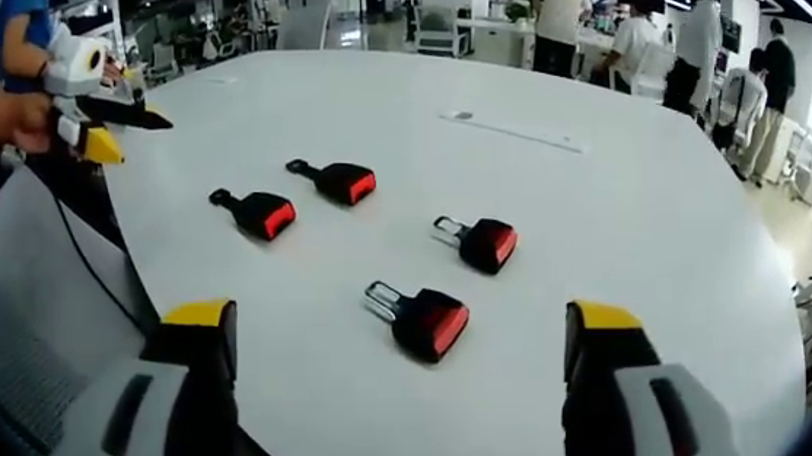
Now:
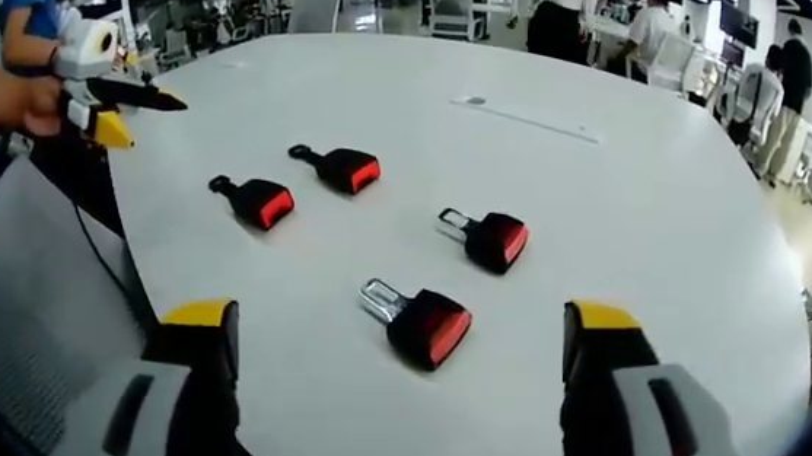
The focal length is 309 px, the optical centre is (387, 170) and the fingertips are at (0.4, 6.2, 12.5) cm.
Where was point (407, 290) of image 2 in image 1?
[408, 291]
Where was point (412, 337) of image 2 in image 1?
[415, 333]
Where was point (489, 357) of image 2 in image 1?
[488, 351]
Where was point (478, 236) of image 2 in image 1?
[471, 241]
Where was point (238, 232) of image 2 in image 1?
[241, 242]
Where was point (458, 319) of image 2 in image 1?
[457, 314]
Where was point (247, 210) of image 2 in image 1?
[249, 222]
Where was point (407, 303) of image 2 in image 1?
[409, 302]
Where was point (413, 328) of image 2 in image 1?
[415, 325]
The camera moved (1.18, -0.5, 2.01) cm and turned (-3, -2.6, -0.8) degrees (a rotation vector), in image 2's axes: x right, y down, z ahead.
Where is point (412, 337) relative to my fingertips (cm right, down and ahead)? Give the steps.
Match in image 1: (415, 333)
Lens distortion: large, but it has little effect on this depth
With the camera's turn undone = (415, 333) rotated by (3, 2.6, 0.8) degrees = (426, 314)
Shift in y = 314 - 337 = -23 px
Pixels from centre = 314 - 170 = 144 px
Depth = (focal length * move down - pixels from centre * move ahead) / shift = (309 * (-0.5) - 144 * 2.01) / (-23) = (-154.5 - 289.44) / (-23) = -443.94 / (-23) = 19.3 cm
Right of the camera ≈ 1.8 cm
Down from the camera ≈ 11.8 cm
From the fingertips = (right, down, depth) - fingertips = (1.8, 11.8, 19.3) - (0.4, 6.2, 12.5) = (1.4, 5.6, 6.8) cm
Between the fingers? no
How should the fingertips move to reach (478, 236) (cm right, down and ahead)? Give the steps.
Match in image 1: (471, 241)
Lens distortion: too large to triangulate
Estimated depth ≈ 26.3 cm
Right of the camera ≈ 8.2 cm
Down from the camera ≈ 6.0 cm
From the fingertips = (right, down, depth) - fingertips = (8.2, 6.0, 26.3) - (0.4, 6.2, 12.5) = (7.8, -0.2, 13.8) cm
Between the fingers? no
